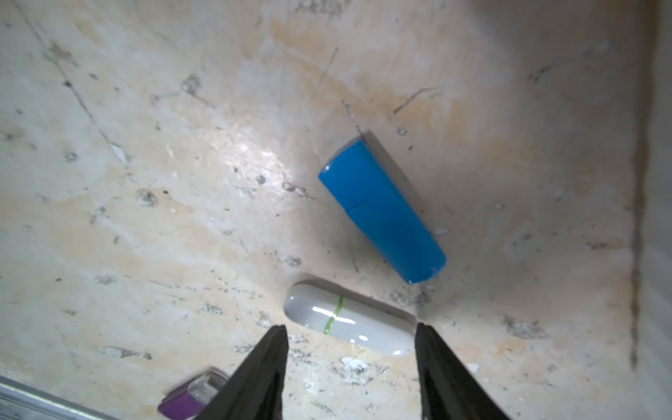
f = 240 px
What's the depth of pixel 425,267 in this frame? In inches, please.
3 inches
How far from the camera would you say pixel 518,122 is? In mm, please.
67 millimetres
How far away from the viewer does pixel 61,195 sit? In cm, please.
8 centimetres
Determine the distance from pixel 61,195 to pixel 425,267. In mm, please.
131 millimetres
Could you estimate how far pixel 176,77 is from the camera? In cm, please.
7 centimetres
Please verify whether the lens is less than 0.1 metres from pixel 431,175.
Yes
